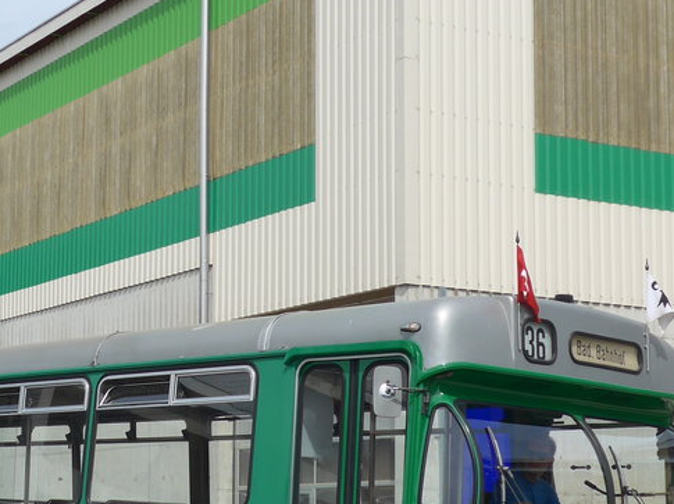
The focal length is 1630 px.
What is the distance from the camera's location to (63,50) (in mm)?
30670

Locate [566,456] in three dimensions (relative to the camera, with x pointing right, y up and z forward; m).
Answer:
(1.25, -1.12, 9.06)

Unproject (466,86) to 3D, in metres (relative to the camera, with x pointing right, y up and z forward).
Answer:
(1.75, 2.25, 22.88)

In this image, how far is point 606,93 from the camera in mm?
24561

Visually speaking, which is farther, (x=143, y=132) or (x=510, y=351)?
(x=143, y=132)

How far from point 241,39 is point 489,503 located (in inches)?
707

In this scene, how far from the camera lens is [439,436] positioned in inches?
333

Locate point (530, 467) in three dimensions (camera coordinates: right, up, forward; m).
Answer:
(1.02, -1.14, 8.77)

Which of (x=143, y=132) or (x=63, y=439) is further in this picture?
(x=143, y=132)

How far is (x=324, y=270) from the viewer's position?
2318cm

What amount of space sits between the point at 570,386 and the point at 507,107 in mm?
14450

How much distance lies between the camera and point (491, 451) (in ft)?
28.1

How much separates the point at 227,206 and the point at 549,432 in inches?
663

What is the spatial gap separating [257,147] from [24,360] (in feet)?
47.3

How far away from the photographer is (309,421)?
898 centimetres

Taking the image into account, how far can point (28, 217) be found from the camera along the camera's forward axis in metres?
31.3

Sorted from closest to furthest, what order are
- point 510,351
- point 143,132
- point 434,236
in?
point 510,351 → point 434,236 → point 143,132

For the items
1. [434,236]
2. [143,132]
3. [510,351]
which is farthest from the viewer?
[143,132]

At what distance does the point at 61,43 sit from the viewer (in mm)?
30738

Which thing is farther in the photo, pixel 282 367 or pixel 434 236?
pixel 434 236

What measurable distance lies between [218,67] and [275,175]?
2.61m

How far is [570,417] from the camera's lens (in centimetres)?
917

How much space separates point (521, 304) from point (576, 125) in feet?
50.8
